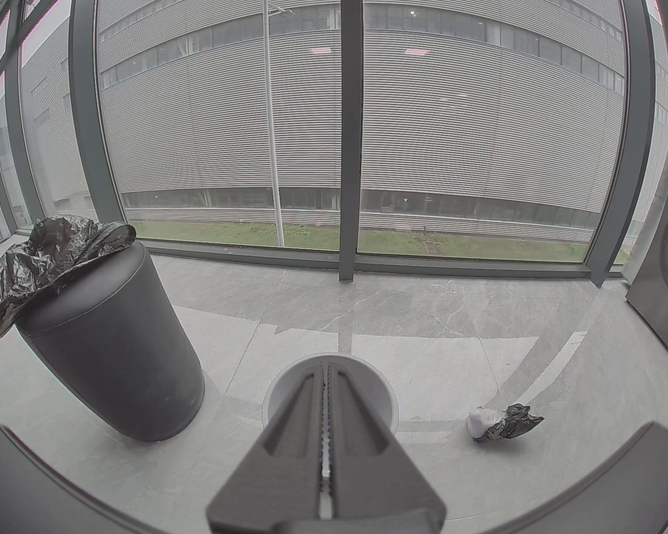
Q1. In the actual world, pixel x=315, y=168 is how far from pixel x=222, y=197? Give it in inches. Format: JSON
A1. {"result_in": 18.1}

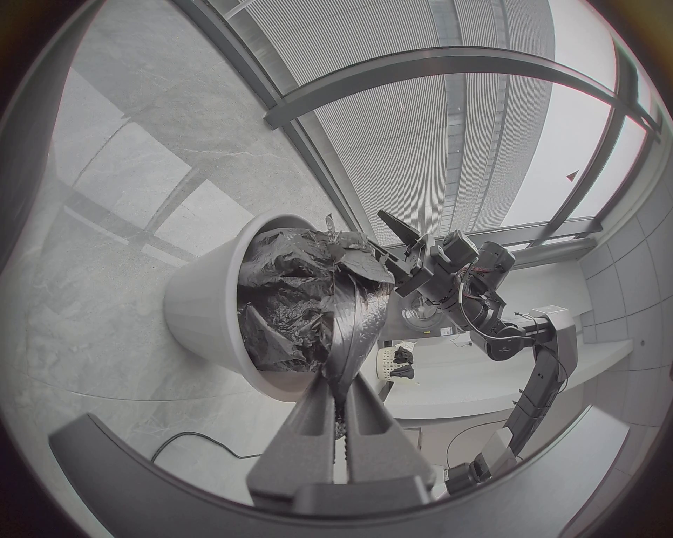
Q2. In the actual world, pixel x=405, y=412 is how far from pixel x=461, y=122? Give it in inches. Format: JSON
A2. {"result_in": 72.3}

